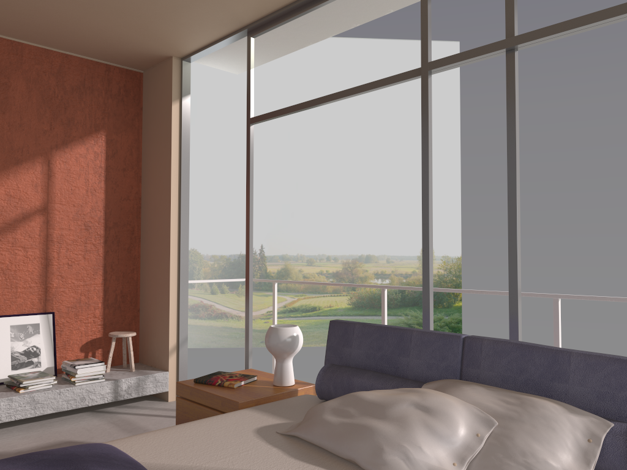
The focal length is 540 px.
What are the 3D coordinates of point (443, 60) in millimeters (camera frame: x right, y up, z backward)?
(723, 973, -3033)

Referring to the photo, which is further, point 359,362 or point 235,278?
point 235,278

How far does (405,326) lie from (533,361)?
67.2ft

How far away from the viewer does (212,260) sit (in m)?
21.7

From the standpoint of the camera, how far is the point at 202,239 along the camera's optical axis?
21695 millimetres

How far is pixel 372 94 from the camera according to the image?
22475mm

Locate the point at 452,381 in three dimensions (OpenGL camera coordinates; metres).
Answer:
(0.58, -0.62, -2.28)

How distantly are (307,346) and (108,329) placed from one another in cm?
1721

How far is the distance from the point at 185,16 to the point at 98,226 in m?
2.10

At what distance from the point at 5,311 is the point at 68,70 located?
2191 millimetres

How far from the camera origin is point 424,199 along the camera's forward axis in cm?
310

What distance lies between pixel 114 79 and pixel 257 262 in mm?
16812

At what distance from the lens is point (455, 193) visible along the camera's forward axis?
74.1ft

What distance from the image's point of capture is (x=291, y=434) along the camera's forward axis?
2.21m

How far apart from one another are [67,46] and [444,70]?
11.3 feet

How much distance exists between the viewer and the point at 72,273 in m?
4.90

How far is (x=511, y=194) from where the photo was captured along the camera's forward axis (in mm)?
2760

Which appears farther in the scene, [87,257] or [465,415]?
[87,257]

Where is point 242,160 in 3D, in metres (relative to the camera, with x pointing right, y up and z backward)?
(-2.88, 3.03, -21.95)

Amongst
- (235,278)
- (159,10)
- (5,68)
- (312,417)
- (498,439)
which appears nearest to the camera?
(498,439)

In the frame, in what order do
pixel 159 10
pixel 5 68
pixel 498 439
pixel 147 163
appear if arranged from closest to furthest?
pixel 498 439 → pixel 159 10 → pixel 5 68 → pixel 147 163

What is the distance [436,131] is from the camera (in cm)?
2262

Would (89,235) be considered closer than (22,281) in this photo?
No
